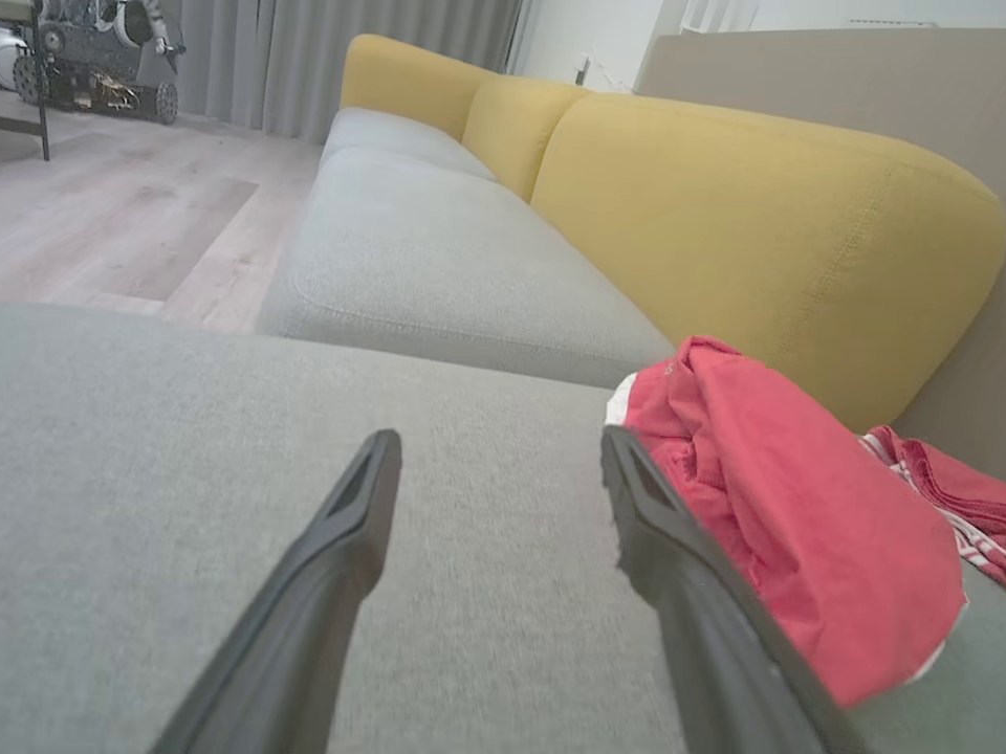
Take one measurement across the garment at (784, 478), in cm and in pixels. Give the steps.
Real size ≈ 19.8 cm
Edge pixels: (679, 349), (932, 660)
Size in pixels = sqrt((932 - 679)^2 + (660 - 349)^2) = 401 px
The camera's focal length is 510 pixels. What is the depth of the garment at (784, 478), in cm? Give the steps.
Depth = focal length * real size / size in pixels = 510 * 19.8 / 401 = 25.2 cm
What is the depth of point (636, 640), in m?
0.23
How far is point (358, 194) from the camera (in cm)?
88.0
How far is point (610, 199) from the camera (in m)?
1.08
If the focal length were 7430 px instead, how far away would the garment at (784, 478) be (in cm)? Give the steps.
Depth = focal length * real size / size in pixels = 7430 * 19.8 / 401 = 366.9 cm
